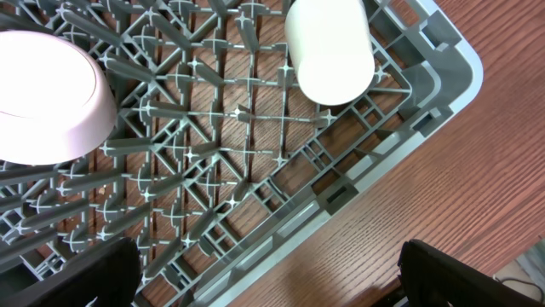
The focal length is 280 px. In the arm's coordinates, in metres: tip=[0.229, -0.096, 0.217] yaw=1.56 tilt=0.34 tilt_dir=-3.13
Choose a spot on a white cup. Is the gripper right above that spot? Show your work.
White cup: pixel (328, 37)
Going straight down, the gripper lands at: (272, 165)
Gap right in the picture ~ 0.040 m
Gap up in the picture ~ 0.109 m
Picture right, in the arm's axes = (cos(yaw), sin(yaw)) = (cos(1.56), sin(1.56)) = (0.011, 1.000)
Picture up, in the arm's axes = (-sin(yaw), cos(yaw)) = (-1.000, 0.011)
Move = gap right * picture right + gap up * picture up = 0.040 * (0.011, 1.000) + 0.109 * (-1.000, 0.011) = (-0.109, 0.041) m
Goal = tip + move = (0.229, -0.096) + (-0.109, 0.041) = (0.120, -0.055) m
Length of the move = sqrt((-0.109)**2 + 0.041**2) = 0.116 m
Lined up (within 0.02 m)? 0.116 >= 0.02, so no
